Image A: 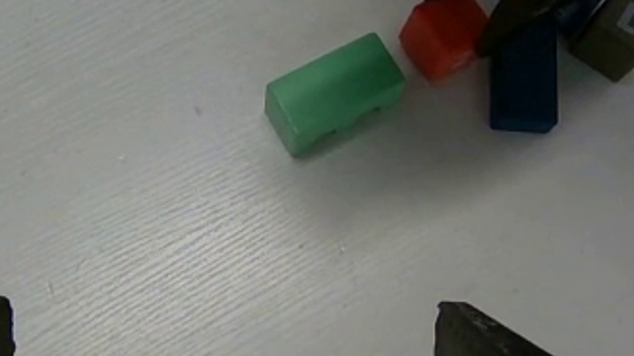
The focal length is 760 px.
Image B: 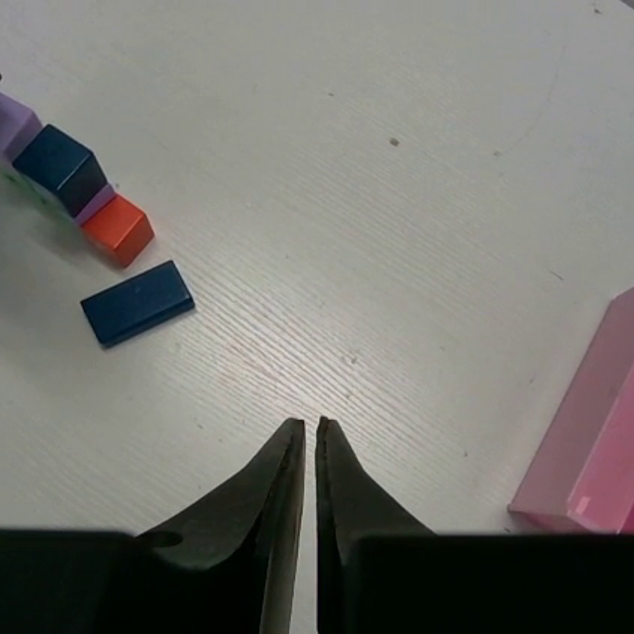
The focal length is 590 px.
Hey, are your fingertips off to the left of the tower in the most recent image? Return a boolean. False
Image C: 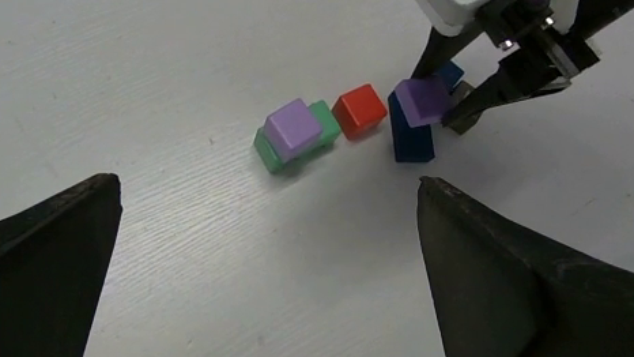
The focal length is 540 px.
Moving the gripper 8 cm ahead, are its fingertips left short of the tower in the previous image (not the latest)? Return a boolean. True
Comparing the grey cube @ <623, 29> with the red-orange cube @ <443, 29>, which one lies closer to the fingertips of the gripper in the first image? red-orange cube
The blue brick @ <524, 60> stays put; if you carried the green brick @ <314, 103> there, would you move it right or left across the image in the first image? right
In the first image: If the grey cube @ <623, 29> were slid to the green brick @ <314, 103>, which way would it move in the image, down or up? down
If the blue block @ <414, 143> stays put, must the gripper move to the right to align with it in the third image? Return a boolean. True
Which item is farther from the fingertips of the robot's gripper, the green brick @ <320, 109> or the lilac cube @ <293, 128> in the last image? green brick
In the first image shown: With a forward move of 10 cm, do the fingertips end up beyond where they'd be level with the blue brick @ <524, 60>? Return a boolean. False
